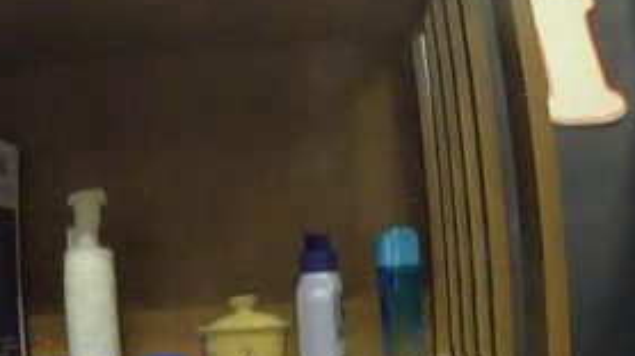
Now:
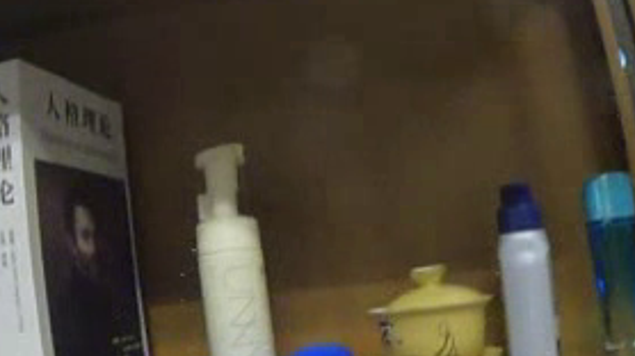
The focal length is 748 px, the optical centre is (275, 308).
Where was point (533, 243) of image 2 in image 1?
[326, 282]
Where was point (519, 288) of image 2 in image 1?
[311, 317]
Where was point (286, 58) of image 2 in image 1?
[156, 115]
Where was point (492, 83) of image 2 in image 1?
[324, 146]
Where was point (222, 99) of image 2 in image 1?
[101, 145]
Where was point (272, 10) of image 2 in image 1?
[151, 73]
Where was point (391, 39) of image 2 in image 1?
[245, 105]
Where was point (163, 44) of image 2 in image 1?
[58, 96]
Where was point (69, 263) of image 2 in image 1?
out of view
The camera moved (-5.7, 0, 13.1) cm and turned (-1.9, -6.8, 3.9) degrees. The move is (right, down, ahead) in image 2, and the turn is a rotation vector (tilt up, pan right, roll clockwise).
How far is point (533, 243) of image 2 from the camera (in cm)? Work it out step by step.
In image 1: (326, 282)
Lens distortion: too large to triangulate
Estimated depth ≈ 45.1 cm
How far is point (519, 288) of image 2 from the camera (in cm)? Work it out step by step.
In image 1: (311, 317)
Lens distortion: too large to triangulate
Estimated depth ≈ 45.2 cm
